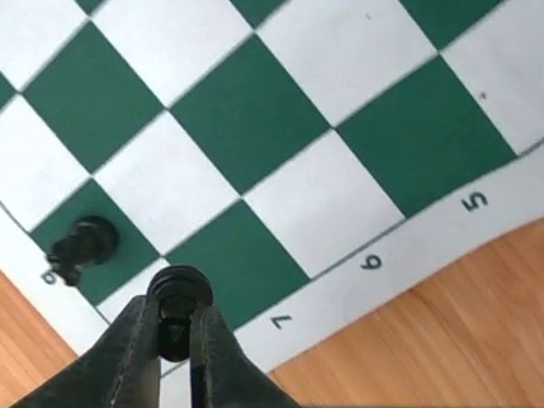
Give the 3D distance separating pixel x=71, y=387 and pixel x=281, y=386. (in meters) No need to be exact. Estimated: 0.16 meters.
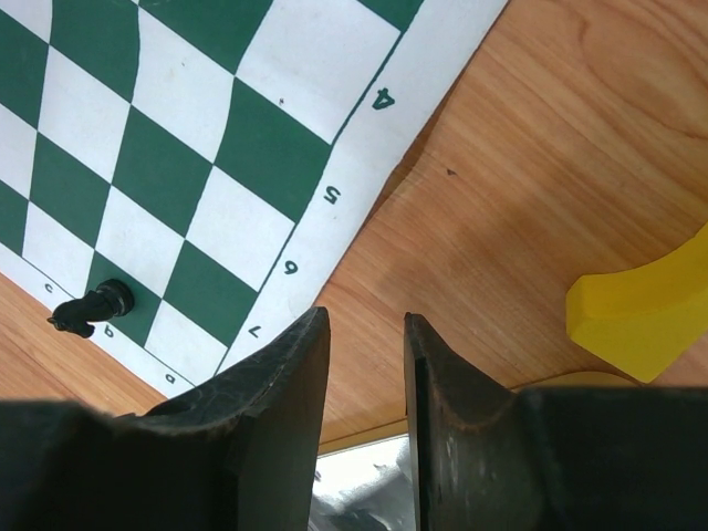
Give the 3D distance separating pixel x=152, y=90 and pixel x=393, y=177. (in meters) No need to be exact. Estimated: 0.09 meters.
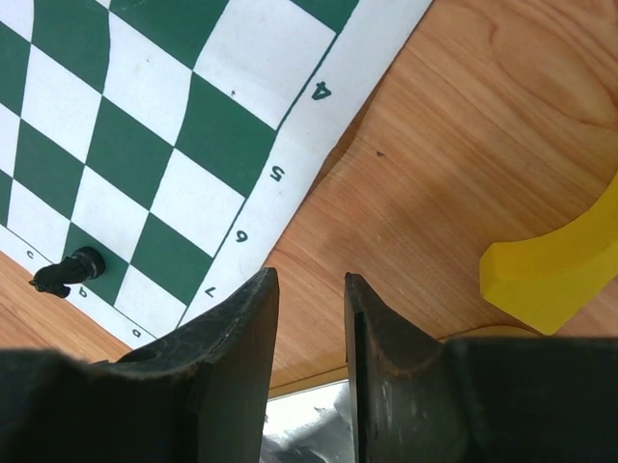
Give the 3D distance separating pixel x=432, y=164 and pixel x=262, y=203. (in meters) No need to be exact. Estimated: 0.07 meters.
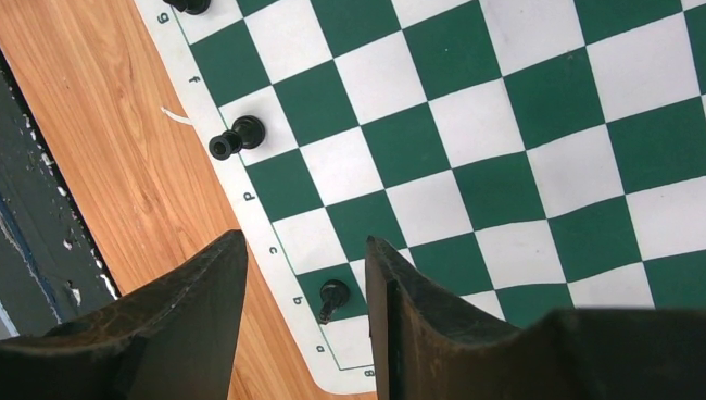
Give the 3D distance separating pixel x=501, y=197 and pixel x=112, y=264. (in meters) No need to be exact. Estimated: 0.27 meters.
